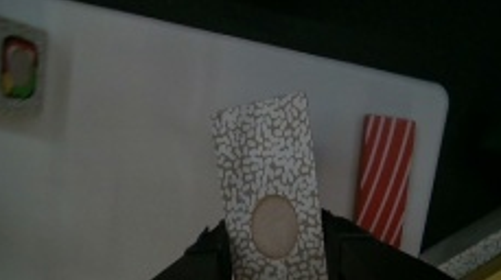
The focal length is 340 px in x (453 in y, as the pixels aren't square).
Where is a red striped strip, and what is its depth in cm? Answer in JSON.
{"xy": [388, 167], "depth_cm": 18.9}
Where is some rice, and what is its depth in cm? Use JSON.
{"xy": [270, 219], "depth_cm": 12.6}
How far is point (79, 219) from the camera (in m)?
0.220
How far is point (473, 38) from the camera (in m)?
0.184
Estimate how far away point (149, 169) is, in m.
0.211
